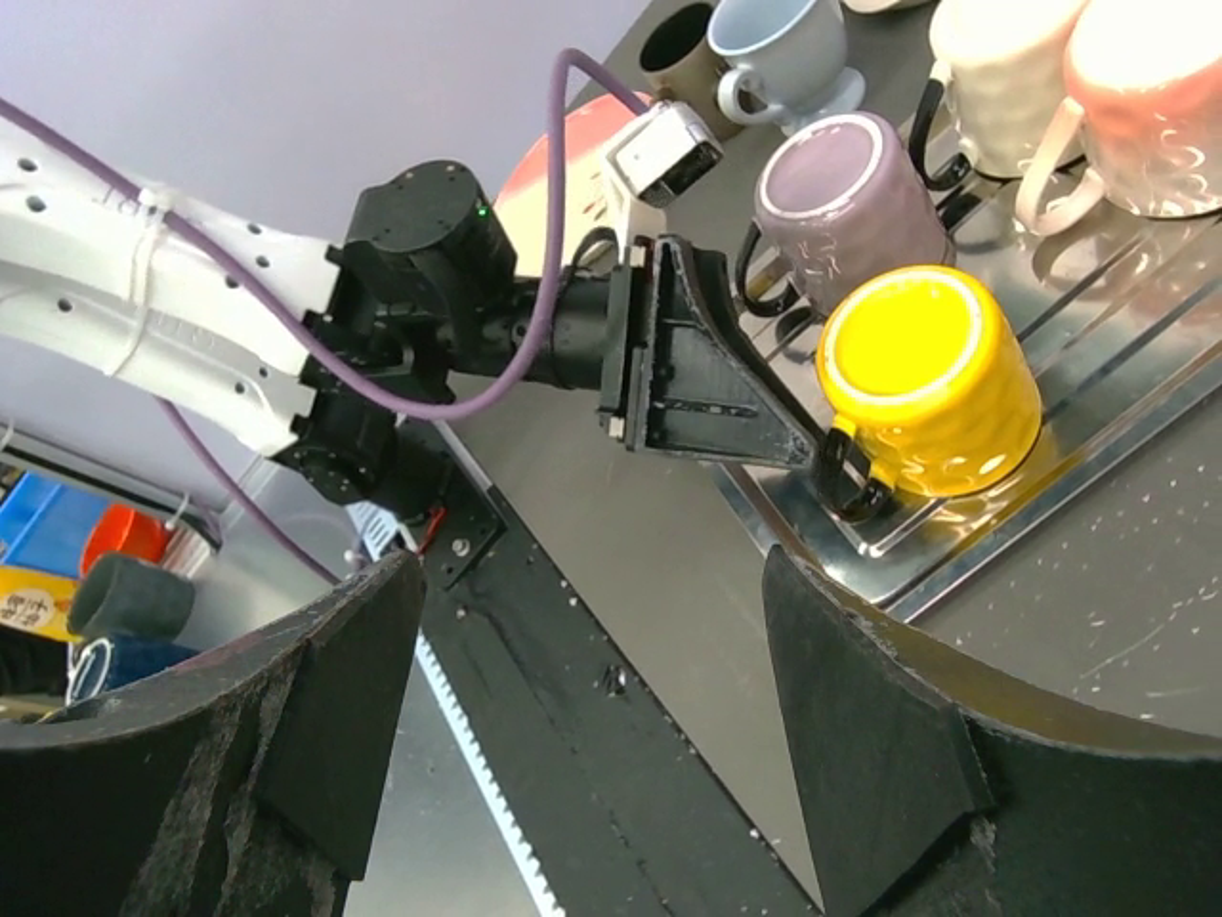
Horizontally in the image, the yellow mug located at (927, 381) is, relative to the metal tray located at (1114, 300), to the left.
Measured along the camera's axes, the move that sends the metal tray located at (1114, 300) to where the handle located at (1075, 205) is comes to 9 millimetres to the left, 54 millimetres up and 17 millimetres forward.
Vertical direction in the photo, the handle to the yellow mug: down.
